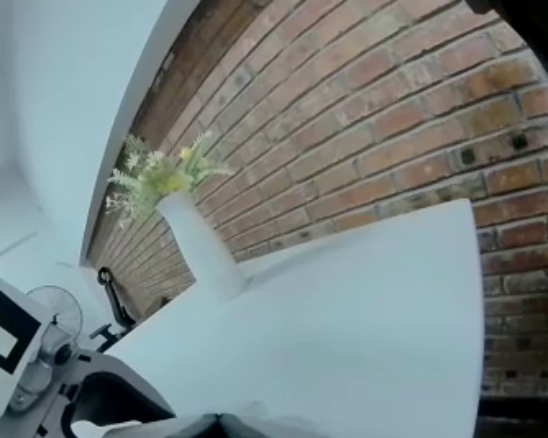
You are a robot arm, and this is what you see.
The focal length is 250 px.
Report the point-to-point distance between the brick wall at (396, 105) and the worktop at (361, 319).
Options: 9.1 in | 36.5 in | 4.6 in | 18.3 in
18.3 in

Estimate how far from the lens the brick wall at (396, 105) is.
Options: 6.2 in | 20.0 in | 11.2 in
20.0 in

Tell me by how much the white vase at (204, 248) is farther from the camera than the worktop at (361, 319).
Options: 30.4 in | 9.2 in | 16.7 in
9.2 in

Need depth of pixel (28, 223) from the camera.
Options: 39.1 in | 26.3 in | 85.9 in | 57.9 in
85.9 in

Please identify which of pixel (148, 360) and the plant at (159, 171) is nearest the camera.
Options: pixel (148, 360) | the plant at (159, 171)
pixel (148, 360)

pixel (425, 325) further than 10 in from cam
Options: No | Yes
No

